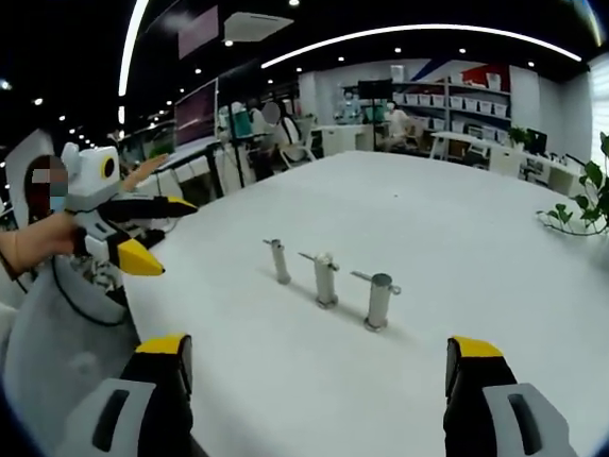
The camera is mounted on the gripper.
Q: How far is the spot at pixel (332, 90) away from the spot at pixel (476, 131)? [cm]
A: around 388.4 centimetres
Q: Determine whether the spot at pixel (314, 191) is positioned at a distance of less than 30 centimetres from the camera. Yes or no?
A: no
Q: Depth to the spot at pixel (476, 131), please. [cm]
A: around 325.8 centimetres
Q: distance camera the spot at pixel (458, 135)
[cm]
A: around 271.0 centimetres
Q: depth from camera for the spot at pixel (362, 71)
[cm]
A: around 469.3 centimetres
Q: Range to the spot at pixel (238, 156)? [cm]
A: around 199.2 centimetres
